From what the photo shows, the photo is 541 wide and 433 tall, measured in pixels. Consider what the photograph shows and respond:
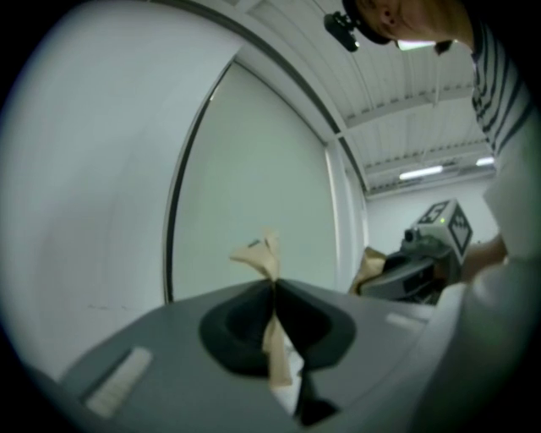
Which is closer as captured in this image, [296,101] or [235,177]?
[235,177]

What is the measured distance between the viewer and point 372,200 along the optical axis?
3602 mm

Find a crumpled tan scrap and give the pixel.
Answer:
(259, 254)

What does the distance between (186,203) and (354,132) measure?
8.353 feet

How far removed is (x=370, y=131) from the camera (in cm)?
160.5

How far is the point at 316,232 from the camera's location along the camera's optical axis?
1.00 meters

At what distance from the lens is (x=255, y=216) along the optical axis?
57.1 centimetres

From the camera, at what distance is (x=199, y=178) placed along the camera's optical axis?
0.41 meters

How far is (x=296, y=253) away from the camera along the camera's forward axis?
75.4cm

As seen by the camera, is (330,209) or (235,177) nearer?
(235,177)

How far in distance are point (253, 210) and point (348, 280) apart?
1.37 metres

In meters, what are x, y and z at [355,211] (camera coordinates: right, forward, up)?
(1.559, 2.133, 0.094)

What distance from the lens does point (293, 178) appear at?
874 mm

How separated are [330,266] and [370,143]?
7.831 feet

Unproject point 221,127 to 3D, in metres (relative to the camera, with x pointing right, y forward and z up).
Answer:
(-0.237, 0.501, 0.415)

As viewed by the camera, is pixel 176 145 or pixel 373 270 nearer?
pixel 373 270

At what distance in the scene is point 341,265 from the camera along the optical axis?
129.7cm

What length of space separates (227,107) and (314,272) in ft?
3.93
